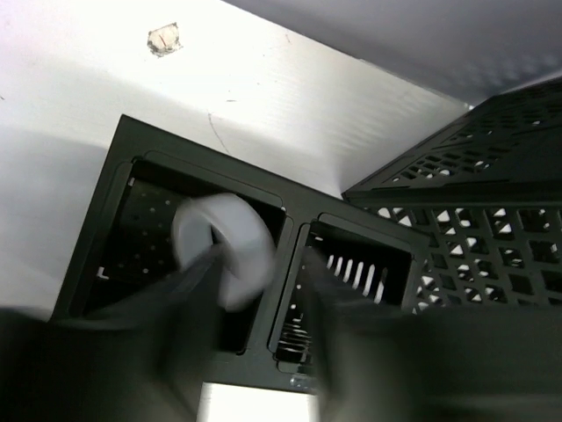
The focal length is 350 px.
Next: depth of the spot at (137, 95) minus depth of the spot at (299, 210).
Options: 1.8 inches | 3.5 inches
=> 3.5 inches
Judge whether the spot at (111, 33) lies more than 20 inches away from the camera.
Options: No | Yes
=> No
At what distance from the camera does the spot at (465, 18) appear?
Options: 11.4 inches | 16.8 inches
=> 11.4 inches
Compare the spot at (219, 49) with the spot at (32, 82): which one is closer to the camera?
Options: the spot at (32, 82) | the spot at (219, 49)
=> the spot at (32, 82)
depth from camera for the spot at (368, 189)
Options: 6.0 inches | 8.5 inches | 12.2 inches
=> 12.2 inches
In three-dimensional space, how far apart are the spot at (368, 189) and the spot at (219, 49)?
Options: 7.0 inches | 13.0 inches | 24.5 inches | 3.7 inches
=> 7.0 inches
